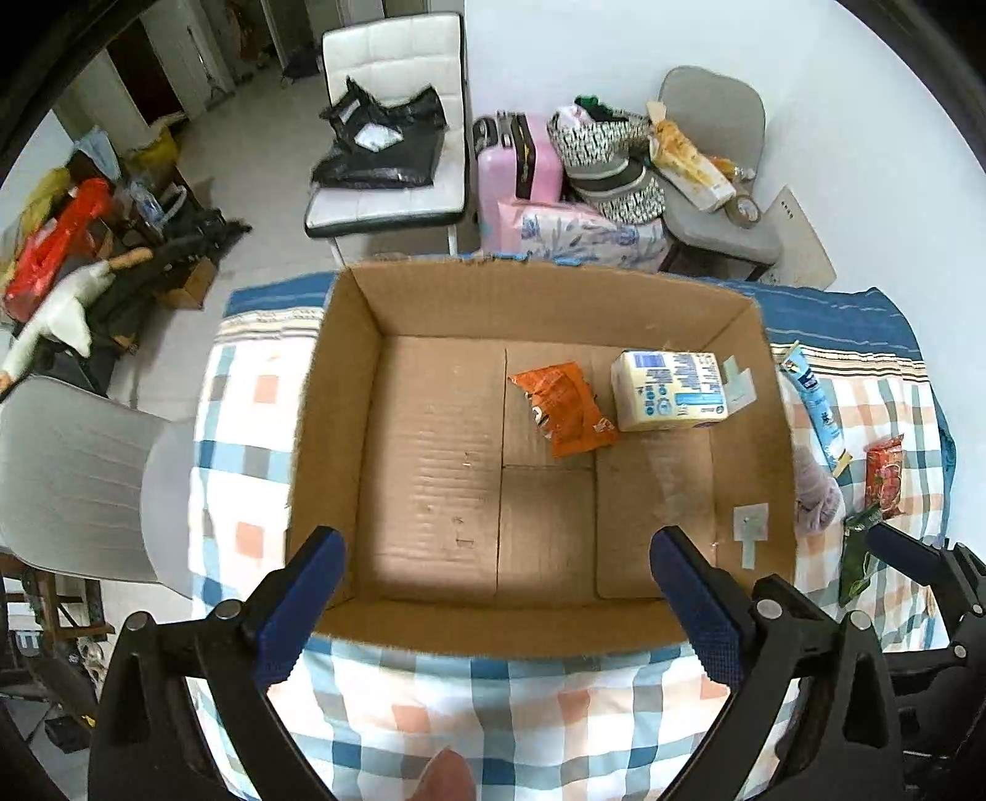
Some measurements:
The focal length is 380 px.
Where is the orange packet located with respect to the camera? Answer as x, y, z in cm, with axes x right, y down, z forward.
(5.6, -0.1, 28.1)
